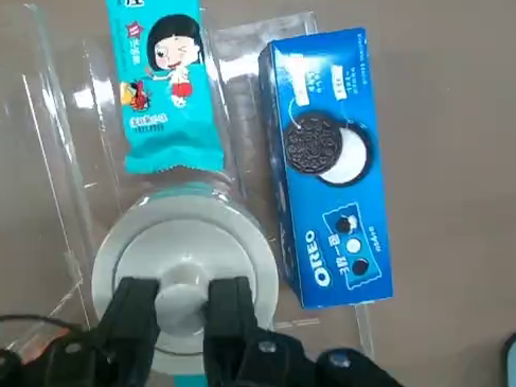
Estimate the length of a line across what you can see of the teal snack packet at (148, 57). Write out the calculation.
True size ≈ 4.5 cm
Opposite edges: (116, 61), (203, 52)
Size in pixels = √((203 - 116)² + (61 - 52)²) = 87 px
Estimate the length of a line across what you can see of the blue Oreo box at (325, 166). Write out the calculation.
True size ≈ 17.4 cm
Opposite edges: (310, 35), (341, 304)
Size in pixels = √((341 - 310)² + (304 - 35)²) = 271 px
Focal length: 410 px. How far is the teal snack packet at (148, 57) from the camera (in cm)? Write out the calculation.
Distance from the camera = focal length × true size / size in pixels = 410 × 4.5 / 87 = 21.2 cm
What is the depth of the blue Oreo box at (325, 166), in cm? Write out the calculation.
Distance from the camera = focal length × true size / size in pixels = 410 × 17.4 / 271 = 26.3 cm
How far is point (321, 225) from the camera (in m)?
0.263
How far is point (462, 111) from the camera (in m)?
0.346
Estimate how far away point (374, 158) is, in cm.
26.0
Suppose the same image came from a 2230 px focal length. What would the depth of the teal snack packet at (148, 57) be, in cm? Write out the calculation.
Distance from the camera = focal length × true size / size in pixels = 2230 × 4.5 / 87 = 115.3 cm
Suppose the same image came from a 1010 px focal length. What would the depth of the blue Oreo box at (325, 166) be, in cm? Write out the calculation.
Distance from the camera = focal length × true size / size in pixels = 1010 × 17.4 / 271 = 64.8 cm
